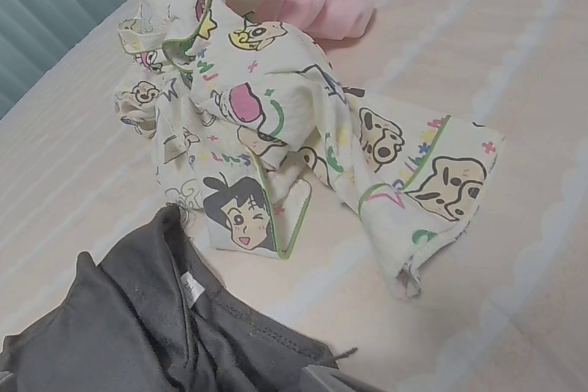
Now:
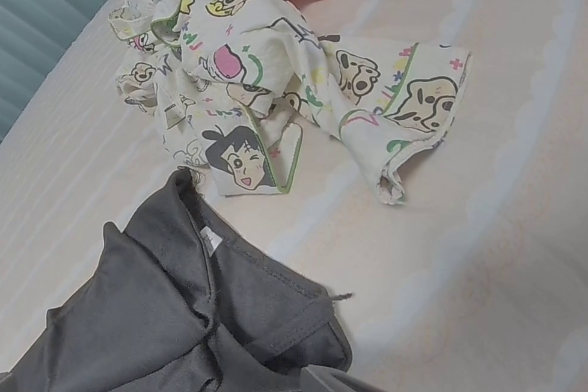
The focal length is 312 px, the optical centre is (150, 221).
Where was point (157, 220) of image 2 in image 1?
[136, 260]
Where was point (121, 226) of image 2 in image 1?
[97, 259]
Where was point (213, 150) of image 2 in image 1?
[213, 200]
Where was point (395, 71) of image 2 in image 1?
[421, 142]
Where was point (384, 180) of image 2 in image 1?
[403, 274]
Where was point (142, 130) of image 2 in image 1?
[134, 153]
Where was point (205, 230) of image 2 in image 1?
[187, 276]
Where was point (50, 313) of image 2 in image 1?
[8, 339]
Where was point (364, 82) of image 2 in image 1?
[387, 149]
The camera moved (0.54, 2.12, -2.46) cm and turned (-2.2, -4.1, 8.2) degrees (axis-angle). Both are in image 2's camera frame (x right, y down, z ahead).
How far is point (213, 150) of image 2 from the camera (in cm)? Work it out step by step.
Match in image 1: (213, 200)
Lens distortion: small
Corrected for the turn = (213, 200) rotated by (2.2, 4.1, -8.2) degrees = (232, 177)
Parallax in y = 177 - 150 = 27 px
Pixels from centre = 177 - 221 = -44 px
Depth = (focal length × move down - pixels from centre × move ahead) / parallax = (312 × 2.12 - (-44) × (-2.46)) / 27 = (661.44 - 108.24) / 27 = 553.2 / 27 = 20.5 cm
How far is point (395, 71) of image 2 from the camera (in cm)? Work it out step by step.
Match in image 1: (421, 142)
Lens distortion: too large to triangulate
Estimated depth ≈ 16.1 cm
